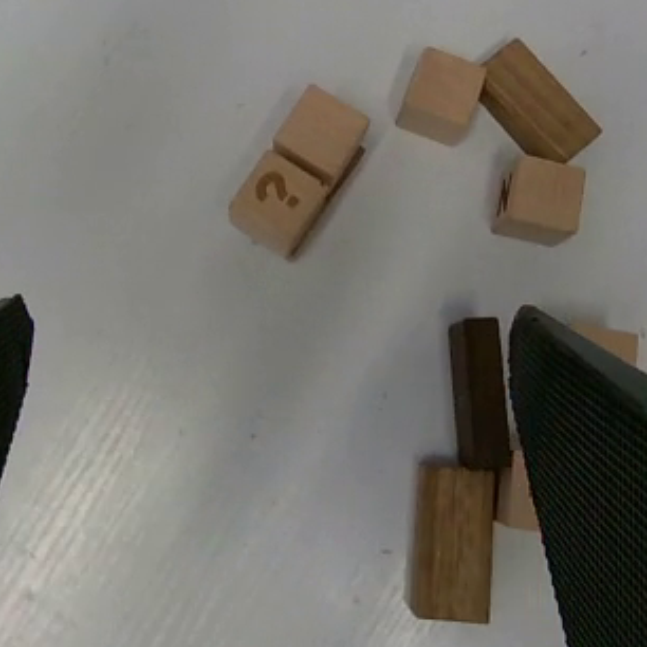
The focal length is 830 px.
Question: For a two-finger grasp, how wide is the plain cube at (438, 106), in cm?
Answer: about 3.1 cm

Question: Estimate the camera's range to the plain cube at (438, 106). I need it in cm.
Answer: about 36.0 cm

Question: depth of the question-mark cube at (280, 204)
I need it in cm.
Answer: about 32.9 cm

